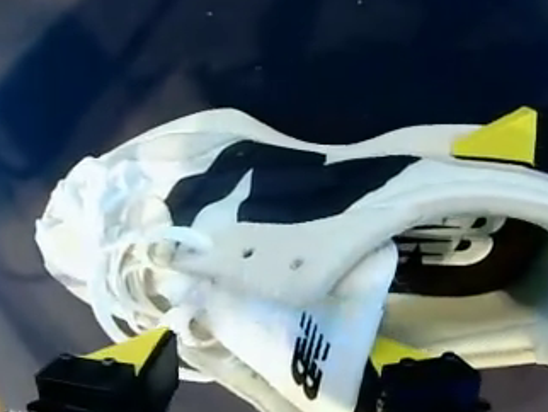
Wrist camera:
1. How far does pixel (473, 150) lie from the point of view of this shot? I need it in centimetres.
12.7 centimetres
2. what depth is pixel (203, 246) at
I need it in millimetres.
113 millimetres
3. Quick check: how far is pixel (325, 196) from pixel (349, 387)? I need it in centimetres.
5.8 centimetres
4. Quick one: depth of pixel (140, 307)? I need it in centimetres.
13.5 centimetres
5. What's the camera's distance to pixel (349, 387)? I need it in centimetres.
8.9 centimetres
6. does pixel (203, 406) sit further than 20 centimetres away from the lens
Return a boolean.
true
